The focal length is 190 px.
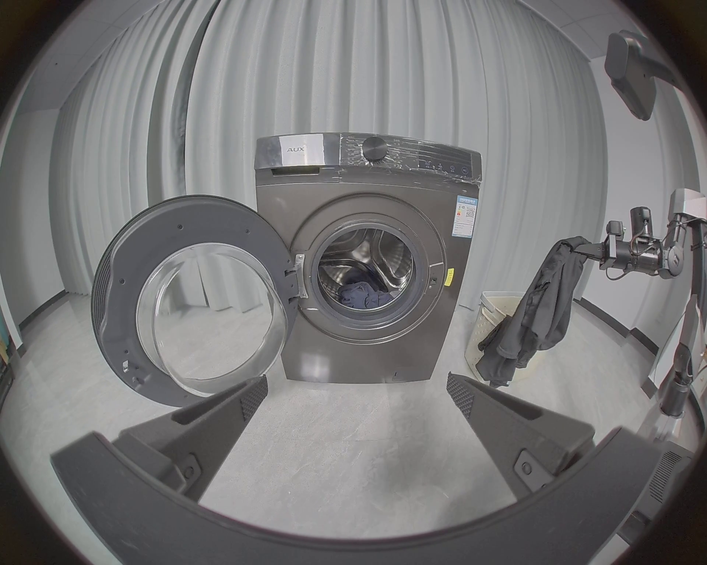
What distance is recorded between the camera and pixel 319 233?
488 mm

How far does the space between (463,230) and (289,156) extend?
0.48 meters

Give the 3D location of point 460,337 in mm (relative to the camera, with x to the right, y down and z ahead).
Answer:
(615, 328, 985)

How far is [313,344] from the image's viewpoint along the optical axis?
24.25 inches

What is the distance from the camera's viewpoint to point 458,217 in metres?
0.46

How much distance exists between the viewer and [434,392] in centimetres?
67.1

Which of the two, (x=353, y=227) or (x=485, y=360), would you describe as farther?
(x=485, y=360)

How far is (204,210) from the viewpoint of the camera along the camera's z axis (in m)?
0.27

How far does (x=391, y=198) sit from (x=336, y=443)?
74.0 cm

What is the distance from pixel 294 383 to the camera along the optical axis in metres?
0.70

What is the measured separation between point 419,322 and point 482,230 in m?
0.90

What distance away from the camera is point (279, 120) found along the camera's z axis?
2.454ft

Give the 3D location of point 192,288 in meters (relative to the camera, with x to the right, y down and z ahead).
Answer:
(-1.145, 0.054, 1.115)

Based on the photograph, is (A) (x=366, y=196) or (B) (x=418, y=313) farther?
(B) (x=418, y=313)

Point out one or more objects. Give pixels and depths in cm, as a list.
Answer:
- washing machine [369,257]: 81.3 cm
- open door [192,301]: 116.0 cm

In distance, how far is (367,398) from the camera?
25.84 inches

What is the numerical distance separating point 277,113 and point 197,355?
1.29 m

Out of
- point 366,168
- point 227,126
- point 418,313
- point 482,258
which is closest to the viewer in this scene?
point 366,168
